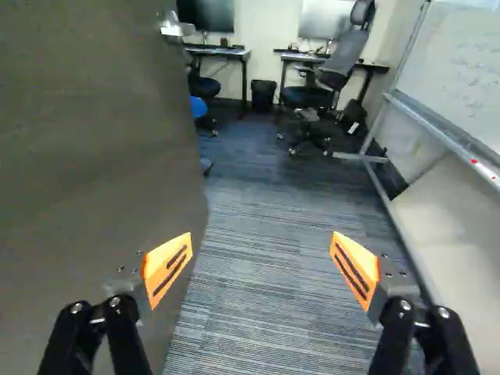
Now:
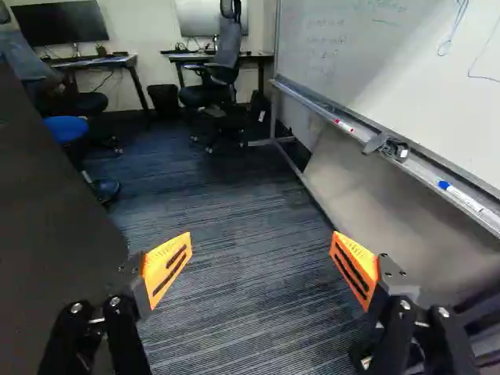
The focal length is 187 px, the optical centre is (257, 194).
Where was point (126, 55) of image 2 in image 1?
[243, 48]
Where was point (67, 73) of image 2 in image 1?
[195, 58]
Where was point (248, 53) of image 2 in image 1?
[361, 61]
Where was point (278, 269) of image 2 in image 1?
[340, 296]
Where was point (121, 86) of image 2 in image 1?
[231, 76]
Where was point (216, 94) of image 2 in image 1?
[319, 99]
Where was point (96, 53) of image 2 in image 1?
[219, 43]
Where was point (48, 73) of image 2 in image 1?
[182, 56]
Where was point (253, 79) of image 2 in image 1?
[355, 87]
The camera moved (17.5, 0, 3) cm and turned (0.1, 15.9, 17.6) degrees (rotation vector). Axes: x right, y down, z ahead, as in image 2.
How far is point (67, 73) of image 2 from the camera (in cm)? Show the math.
Same point in image 1: (195, 58)
Lens distortion: too large to triangulate
Depth by eye ≈ 170.7 cm
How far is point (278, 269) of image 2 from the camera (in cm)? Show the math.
Same point in image 1: (340, 296)
Lens distortion: small
Corrected for the turn = (340, 296) rotated by (-0.1, -15.9, -17.6) degrees = (308, 267)
Parallax in x = 308 − 278 = 30 px
Pixels from centre = 308 − 257 = 51 px
Depth = (focal length × move right − pixels from centre × move ahead) / parallax = (187 × 17.5 − 51 × 3) / 30 = (3272.5 − 153) / 30 = 3119.5 / 30 = 104.0 cm
